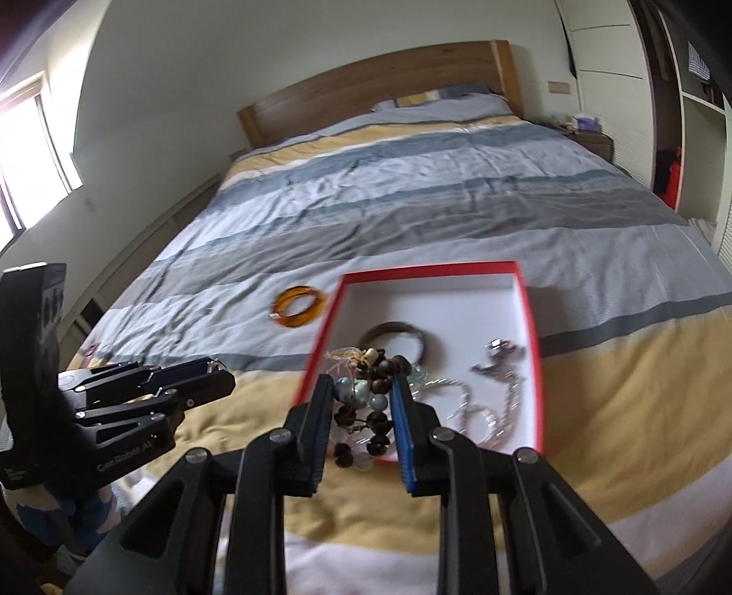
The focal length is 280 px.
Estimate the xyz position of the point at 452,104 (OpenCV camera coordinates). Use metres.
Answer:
(0.480, -1.086, 1.151)

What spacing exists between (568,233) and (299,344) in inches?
16.26

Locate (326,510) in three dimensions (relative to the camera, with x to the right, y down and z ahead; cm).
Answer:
(-2.9, 16.8, 18.9)

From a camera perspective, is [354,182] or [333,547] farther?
[354,182]

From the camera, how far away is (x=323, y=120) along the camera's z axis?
153.7 cm

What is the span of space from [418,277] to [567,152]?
0.728m

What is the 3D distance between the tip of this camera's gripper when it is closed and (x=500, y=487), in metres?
0.081

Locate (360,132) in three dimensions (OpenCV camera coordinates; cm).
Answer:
(-0.7, -89.4, 122.8)

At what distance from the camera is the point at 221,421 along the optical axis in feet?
0.914

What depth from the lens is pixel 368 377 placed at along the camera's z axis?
0.384 feet

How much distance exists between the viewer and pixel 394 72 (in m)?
1.246

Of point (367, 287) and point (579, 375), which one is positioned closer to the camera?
point (579, 375)

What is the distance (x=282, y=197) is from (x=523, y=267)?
2.558 ft

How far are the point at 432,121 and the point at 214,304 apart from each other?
4.235ft

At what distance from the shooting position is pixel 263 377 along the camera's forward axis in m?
0.315

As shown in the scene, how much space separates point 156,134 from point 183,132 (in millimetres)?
272

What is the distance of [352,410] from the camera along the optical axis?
0.111 m

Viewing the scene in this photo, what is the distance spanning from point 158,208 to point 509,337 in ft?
6.709

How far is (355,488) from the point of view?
19.8 centimetres

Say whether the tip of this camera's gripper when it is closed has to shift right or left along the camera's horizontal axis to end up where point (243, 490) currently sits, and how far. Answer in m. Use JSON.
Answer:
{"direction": "left", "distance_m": 0.028}

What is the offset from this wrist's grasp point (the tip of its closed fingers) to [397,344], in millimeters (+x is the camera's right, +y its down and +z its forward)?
(36, 2, 166)

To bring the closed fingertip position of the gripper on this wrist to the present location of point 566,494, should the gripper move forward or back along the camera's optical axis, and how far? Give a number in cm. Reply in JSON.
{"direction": "back", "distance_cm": 8.6}

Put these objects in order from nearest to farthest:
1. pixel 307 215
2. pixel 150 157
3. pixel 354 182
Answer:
pixel 307 215 < pixel 354 182 < pixel 150 157

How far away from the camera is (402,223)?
0.481 meters

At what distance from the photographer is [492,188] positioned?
1.625 feet

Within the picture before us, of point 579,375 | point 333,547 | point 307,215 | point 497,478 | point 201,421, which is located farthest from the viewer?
point 307,215

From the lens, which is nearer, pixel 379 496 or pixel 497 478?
pixel 497 478
